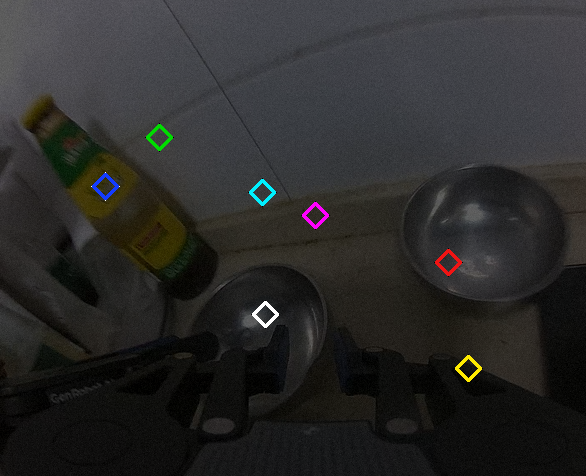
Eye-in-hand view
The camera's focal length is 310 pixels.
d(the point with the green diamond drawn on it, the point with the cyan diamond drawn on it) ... 11.7 centimetres
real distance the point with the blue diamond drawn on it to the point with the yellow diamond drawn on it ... 28.3 centimetres
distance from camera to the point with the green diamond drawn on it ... 26.9 centimetres
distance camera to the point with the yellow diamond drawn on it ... 7.4 centimetres
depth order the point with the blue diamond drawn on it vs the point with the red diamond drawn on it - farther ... the point with the blue diamond drawn on it
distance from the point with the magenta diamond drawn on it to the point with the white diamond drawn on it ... 10.7 centimetres
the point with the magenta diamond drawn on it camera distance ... 27.9 centimetres
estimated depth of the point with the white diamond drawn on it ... 21.0 centimetres
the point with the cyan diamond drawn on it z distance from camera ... 29.4 centimetres
